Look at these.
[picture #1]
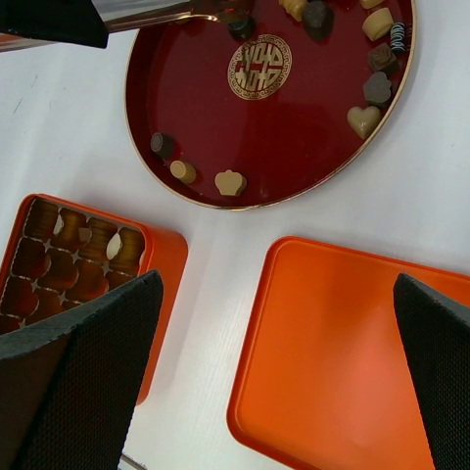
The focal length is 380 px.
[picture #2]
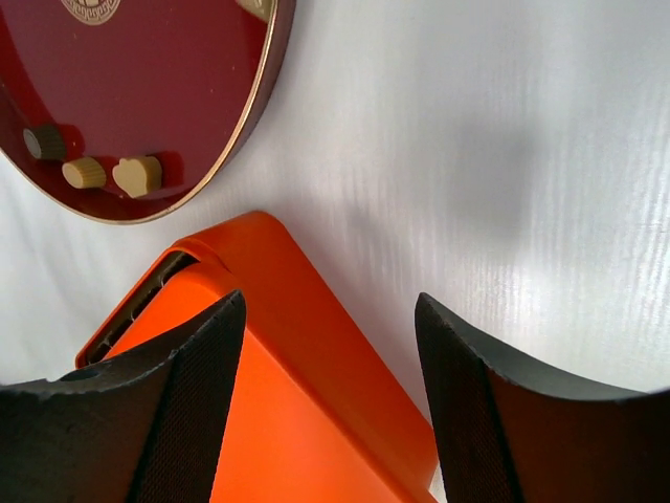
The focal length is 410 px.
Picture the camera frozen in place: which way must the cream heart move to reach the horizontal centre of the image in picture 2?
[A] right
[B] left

A

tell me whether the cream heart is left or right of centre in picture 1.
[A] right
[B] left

A

